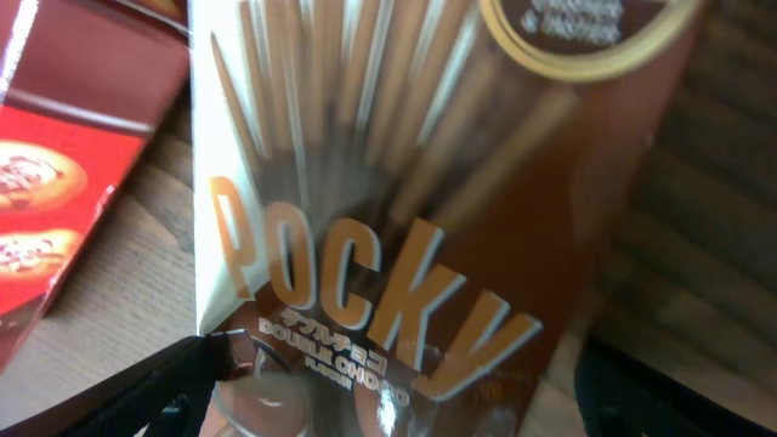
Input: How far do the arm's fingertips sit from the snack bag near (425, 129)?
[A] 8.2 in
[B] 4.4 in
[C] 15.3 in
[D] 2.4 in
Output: [D] 2.4 in
